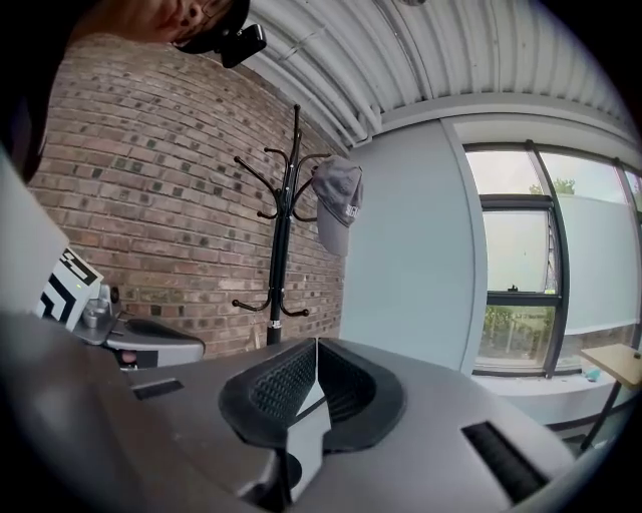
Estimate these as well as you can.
Pixel <342, 140> and pixel <376, 316>: which of them is farther from the lens?
A) pixel <342, 140> B) pixel <376, 316>
Answer: A
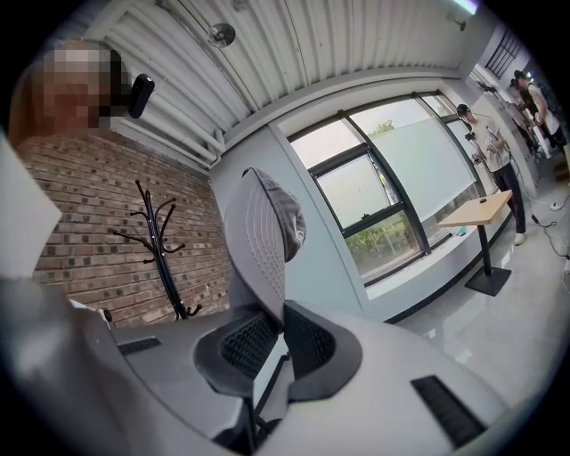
Pixel <329, 215> and pixel <217, 189>: which of them is farther from the lens?
A) pixel <217, 189> B) pixel <329, 215>
Answer: A
